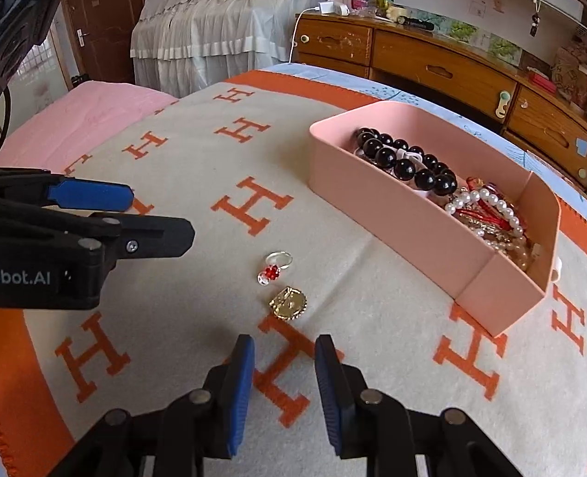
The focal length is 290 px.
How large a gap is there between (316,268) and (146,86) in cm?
229.8

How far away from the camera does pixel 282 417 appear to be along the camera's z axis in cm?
10.8

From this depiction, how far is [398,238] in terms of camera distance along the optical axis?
0.536ft

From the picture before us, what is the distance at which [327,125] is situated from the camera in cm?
19.5

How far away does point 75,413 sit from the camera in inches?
3.86

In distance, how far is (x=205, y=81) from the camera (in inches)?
51.59

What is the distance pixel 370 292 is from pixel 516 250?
0.112 metres

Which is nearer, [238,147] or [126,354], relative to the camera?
[126,354]

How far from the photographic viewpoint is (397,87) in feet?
2.864

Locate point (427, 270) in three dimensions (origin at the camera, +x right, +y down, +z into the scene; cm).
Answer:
(8.1, 1.8, 15.6)

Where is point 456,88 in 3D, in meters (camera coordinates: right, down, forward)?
(0.507, -0.482, 0.683)

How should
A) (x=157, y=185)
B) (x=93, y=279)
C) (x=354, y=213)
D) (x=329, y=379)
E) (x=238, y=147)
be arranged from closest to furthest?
(x=93, y=279) < (x=329, y=379) < (x=354, y=213) < (x=157, y=185) < (x=238, y=147)

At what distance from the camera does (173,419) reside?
57 millimetres

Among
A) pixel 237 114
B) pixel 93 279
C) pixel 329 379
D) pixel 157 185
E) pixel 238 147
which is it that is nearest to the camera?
pixel 93 279

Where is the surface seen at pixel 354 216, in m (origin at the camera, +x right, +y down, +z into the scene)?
(0.041, -0.015, 0.185)

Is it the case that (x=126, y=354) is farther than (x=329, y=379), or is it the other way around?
(x=126, y=354)

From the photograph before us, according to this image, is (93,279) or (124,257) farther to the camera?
(124,257)

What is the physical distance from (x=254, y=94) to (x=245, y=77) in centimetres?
9.4

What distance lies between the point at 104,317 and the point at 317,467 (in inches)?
5.72

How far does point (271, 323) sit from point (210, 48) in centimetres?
146.5

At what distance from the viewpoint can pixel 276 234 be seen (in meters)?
0.180

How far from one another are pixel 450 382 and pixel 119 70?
11.377 ft

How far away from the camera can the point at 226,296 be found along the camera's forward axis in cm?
15.0
